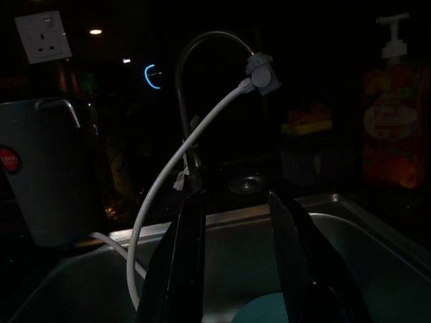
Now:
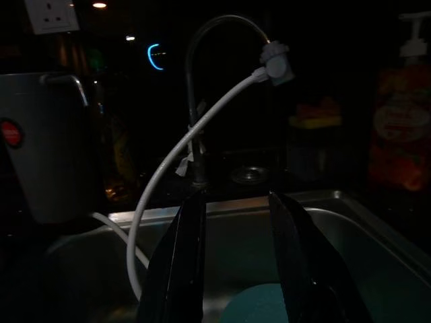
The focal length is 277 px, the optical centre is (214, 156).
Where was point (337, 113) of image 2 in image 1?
[327, 117]
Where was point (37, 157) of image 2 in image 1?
[35, 181]
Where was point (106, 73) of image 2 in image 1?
[100, 95]
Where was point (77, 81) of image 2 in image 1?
[69, 105]
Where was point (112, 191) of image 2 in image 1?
[112, 210]
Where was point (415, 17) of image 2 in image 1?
[392, 19]
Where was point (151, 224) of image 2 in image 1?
[150, 240]
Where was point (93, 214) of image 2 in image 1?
[94, 234]
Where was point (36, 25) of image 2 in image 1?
[31, 55]
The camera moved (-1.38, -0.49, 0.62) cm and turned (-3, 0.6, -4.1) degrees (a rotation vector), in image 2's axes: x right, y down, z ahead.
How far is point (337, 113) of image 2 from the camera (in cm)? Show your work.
Match in image 1: (327, 117)
Lens distortion: small
With the camera's turn undone = (327, 117) rotated by (3, -0.6, 4.1) degrees = (328, 110)
Parallax in x = 328 - 337 = -9 px, too small to triangulate
Depth ≈ 50.4 cm
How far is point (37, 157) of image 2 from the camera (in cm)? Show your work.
Match in image 1: (35, 181)
Lens distortion: small
With the camera's turn undone = (35, 181) rotated by (3, -0.6, 4.1) degrees = (30, 154)
Parallax in x = 30 - 37 = -7 px, too small to triangulate
Depth ≈ 41.2 cm
